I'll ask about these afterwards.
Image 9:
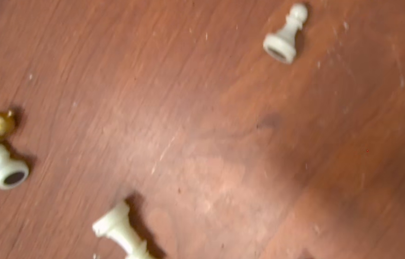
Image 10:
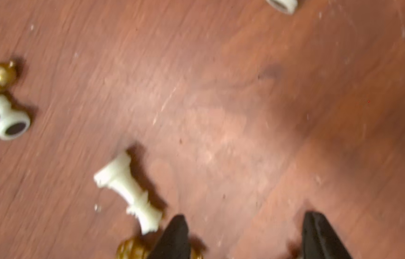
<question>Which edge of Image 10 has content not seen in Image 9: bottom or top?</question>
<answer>Bottom.</answer>
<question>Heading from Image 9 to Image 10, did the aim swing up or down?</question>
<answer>Down.</answer>
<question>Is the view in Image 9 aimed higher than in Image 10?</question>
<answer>Yes.</answer>
